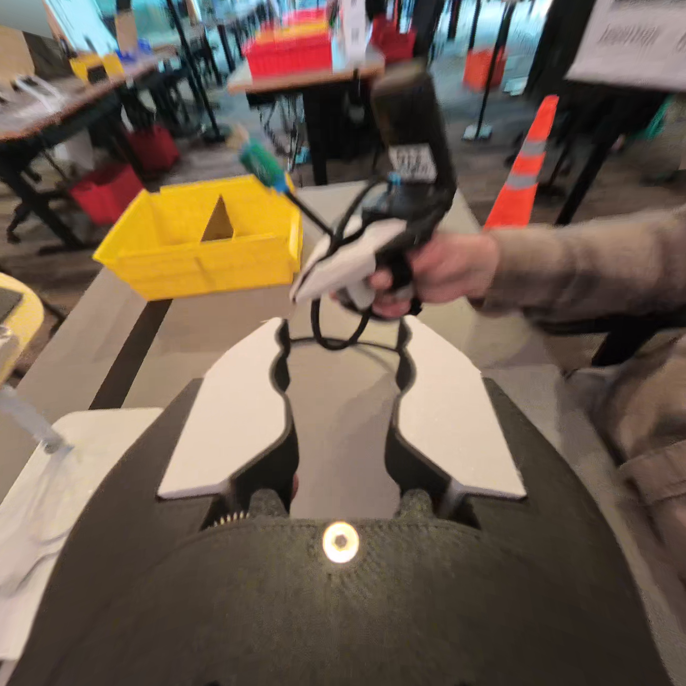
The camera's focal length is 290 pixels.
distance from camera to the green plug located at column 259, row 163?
17.7 cm

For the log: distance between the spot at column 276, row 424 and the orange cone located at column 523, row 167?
151.7 cm

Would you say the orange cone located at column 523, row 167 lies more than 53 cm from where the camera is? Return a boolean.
True

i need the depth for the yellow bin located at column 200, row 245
41.9 cm

